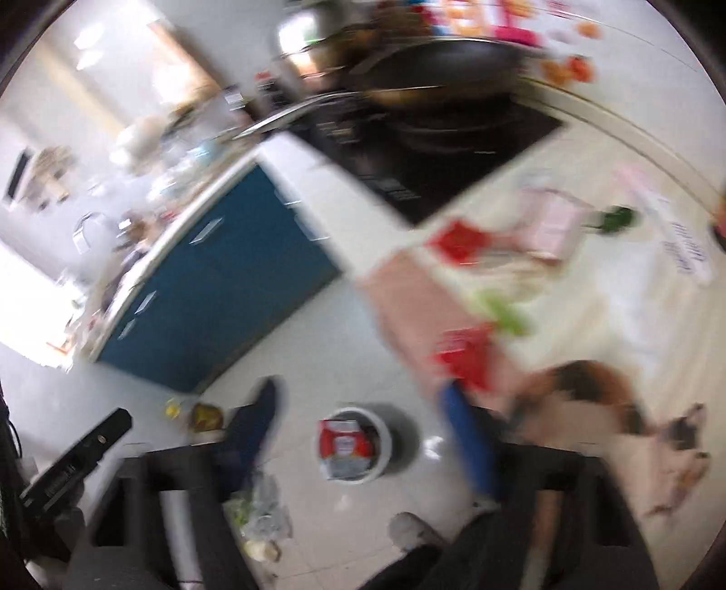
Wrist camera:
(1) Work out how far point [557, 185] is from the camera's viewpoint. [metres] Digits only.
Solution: 0.296
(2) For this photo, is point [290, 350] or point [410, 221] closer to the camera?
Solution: point [410, 221]
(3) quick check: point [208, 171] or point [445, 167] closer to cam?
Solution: point [445, 167]
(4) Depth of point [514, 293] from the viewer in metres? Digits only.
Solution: 0.269
